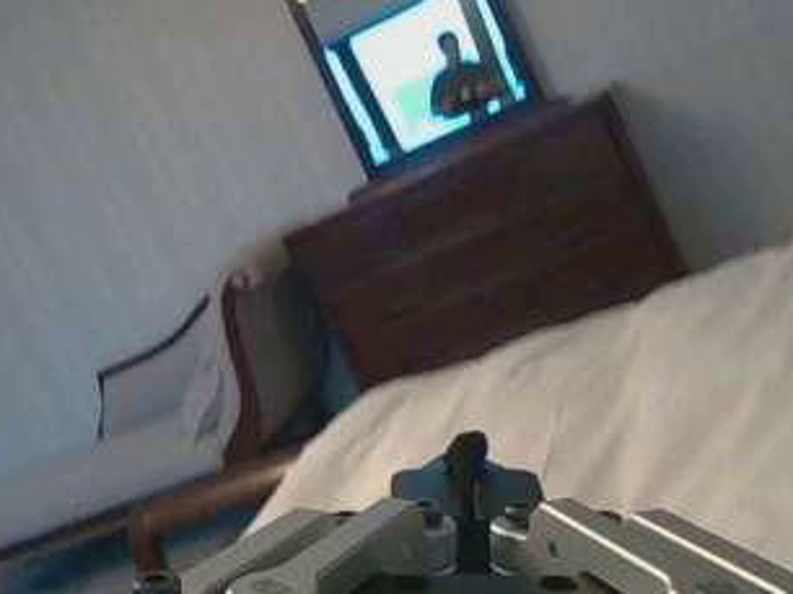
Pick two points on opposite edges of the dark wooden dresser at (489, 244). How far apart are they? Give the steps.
Real size ≈ 110.9 cm
Opposite edges: (328, 315), (644, 177)
Size in the image = √((644 − 328)² + (315 − 177)²) = 345 px
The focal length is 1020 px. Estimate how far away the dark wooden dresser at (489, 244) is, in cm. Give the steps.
Depth = focal length × real size / size in the image = 1020 × 110.9 / 345 = 327.9 cm
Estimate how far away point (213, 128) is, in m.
3.84
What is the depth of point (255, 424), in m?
3.25
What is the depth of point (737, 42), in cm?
340.5
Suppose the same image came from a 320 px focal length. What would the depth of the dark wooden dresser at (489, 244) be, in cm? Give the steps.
Depth = focal length × real size / size in the image = 320 × 110.9 / 345 = 102.9 cm
